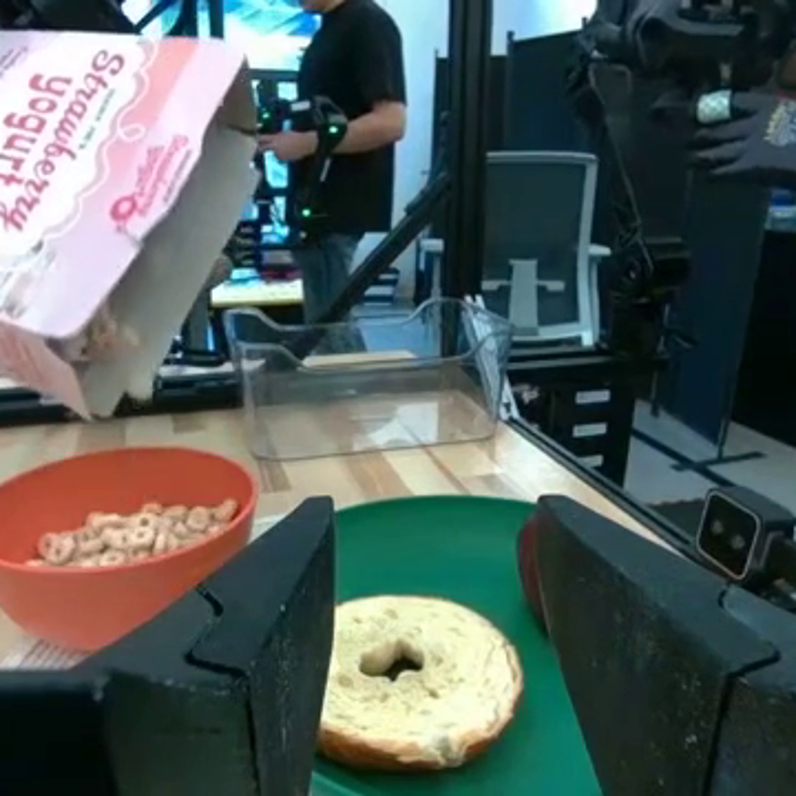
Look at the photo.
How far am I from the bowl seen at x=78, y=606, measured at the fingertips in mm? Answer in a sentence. It's 272mm.
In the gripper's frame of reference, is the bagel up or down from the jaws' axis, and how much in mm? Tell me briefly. Just 166mm down.
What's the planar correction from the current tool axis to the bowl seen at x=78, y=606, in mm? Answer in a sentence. You'd move 146mm left and 143mm down.
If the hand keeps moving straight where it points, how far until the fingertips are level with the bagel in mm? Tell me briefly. About 133mm, forward only.
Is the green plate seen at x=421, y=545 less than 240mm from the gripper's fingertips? no
